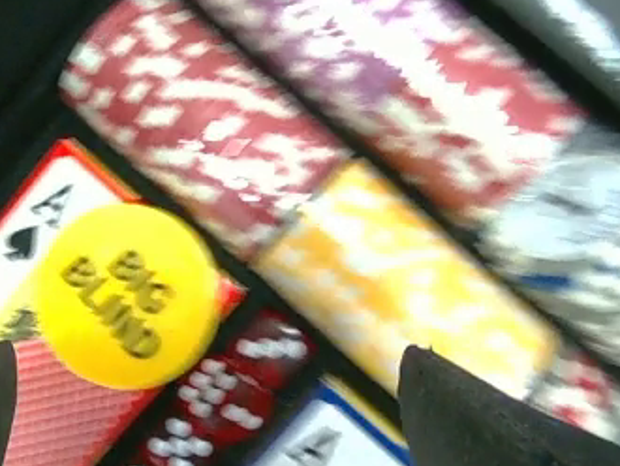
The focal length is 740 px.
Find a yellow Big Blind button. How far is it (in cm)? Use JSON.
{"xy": [126, 282], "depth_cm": 19.8}
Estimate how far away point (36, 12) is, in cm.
19.0
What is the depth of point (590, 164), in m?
0.176
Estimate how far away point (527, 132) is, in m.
0.172
